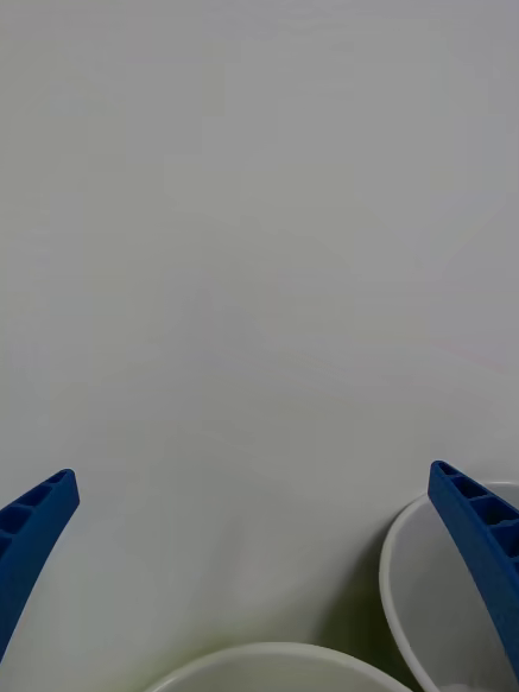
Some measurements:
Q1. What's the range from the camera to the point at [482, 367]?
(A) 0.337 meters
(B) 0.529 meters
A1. A

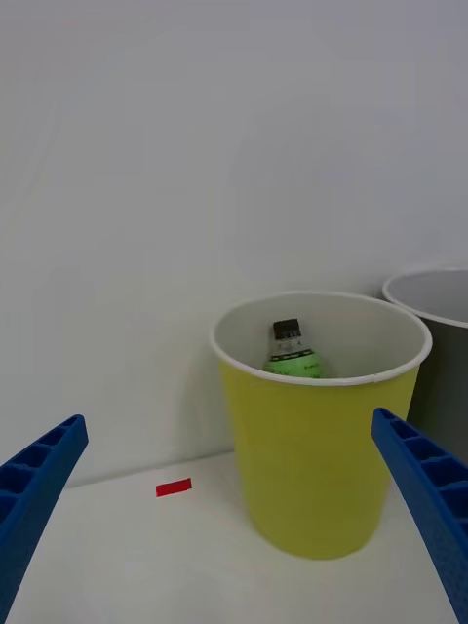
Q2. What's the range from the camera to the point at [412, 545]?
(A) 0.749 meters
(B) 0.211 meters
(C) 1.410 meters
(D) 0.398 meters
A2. D

